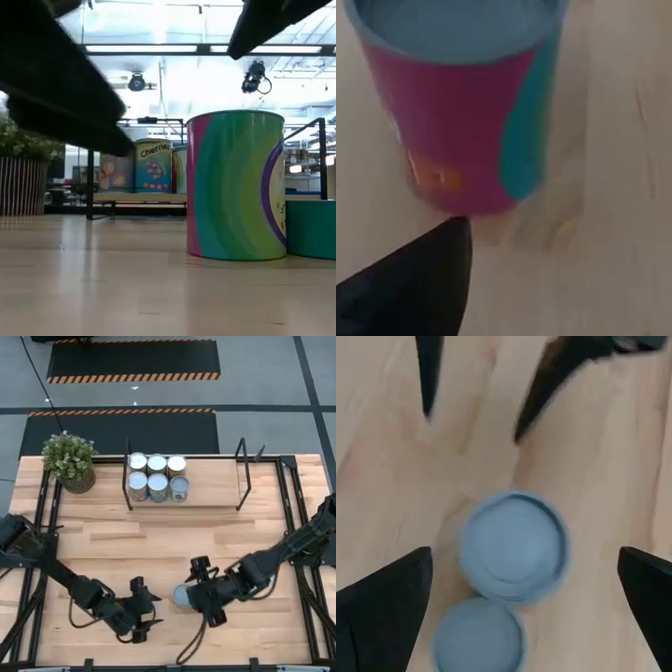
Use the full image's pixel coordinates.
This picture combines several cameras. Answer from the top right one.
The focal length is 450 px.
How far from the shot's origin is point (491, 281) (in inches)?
6.86

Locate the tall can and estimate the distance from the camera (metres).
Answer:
[454, 64], 0.121 metres

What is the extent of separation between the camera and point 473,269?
17.7 cm

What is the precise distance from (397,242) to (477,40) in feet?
0.295

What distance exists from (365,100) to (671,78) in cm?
15.7

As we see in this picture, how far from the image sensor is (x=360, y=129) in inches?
8.36

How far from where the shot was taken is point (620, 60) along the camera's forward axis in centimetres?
23.9

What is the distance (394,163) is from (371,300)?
0.139 metres

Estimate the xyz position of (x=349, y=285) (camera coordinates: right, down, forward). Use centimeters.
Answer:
(-2.4, 1.8, 7.3)

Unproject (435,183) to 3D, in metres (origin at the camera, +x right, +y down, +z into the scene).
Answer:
(-0.026, 0.006, 0.176)

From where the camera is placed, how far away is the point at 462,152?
0.509 feet

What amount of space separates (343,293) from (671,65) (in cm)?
21.7

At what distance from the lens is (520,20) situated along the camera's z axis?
137 mm

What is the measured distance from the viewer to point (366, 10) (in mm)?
137

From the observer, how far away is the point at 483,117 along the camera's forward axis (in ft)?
0.459

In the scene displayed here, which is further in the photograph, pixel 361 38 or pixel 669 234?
pixel 669 234

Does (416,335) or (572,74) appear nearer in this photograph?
(416,335)

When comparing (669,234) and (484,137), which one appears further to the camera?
(669,234)
